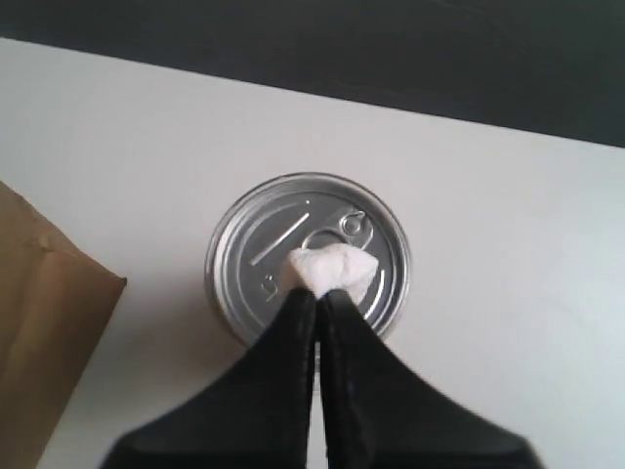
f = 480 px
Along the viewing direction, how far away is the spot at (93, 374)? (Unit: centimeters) About 26.9 centimeters
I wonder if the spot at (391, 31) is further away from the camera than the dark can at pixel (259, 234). Yes
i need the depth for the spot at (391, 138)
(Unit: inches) About 12.5 inches
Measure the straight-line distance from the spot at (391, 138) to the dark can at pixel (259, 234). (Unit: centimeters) About 17.3 centimeters
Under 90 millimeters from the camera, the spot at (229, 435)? Yes
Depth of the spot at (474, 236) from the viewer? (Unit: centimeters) About 29.2 centimeters
